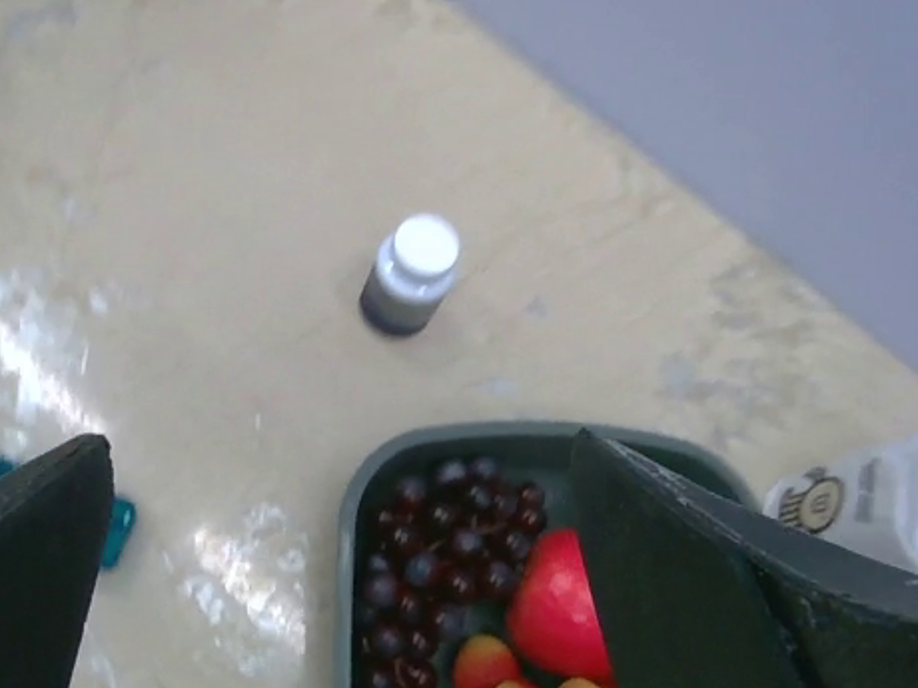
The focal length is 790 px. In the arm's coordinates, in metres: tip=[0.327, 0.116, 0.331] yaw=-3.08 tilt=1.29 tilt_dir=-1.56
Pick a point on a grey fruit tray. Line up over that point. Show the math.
Grey fruit tray: at (533, 451)
Where the gripper would land: (248, 610)
Offset right in the picture ≈ 0.162 m
Offset up in the picture ≈ 0.088 m
Picture right, in the arm's axes = (cos(yaw), sin(yaw)) = (cos(-3.08), sin(-3.08)) = (-0.998, -0.062)
Picture up, in the arm's axes = (-sin(yaw), cos(yaw)) = (0.062, -0.998)
Move = offset right × picture right + offset up × picture up = 0.162 × (-0.998, -0.062) + 0.088 × (0.062, -0.998) = (-0.156, -0.098) m
Target = tip + move = (0.327, 0.116) + (-0.156, -0.098) = (0.171, 0.018) m
Distance to move = √((-0.156)² + (-0.098)²) = 0.184 m
Lined up before the move (within 0.02 m)? 0.184 ≥ 0.02, so no
